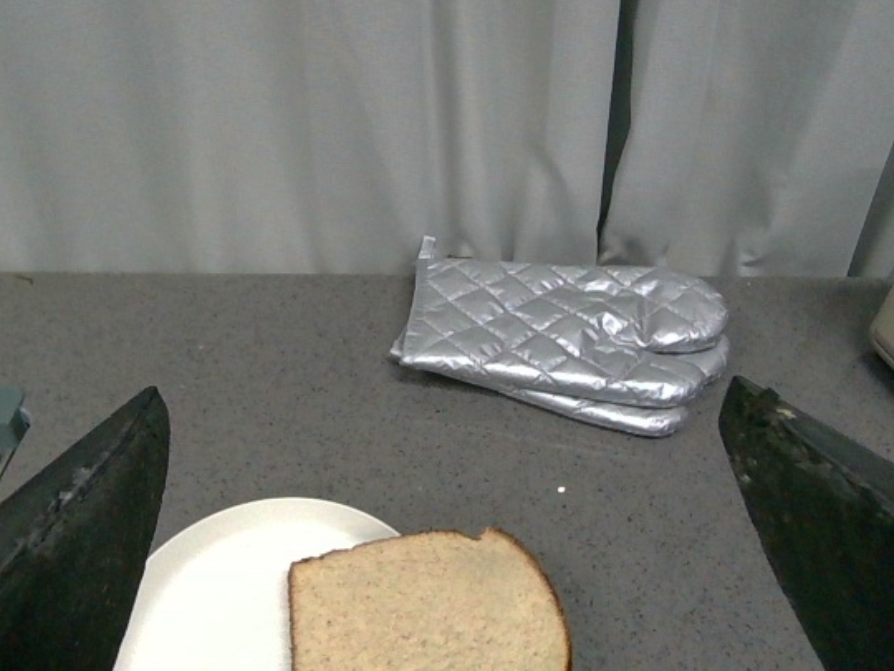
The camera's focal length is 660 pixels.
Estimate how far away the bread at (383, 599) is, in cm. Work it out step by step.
True size ≈ 13.6 cm
Edges: (290, 599), (557, 599)
Size in the image = 557 - 290 = 267 px
Depth = focal length × true size / size in the image = 660 × 13.6 / 267 = 33.6 cm
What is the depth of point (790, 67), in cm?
54.8
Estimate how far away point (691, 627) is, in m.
0.354
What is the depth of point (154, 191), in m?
0.591
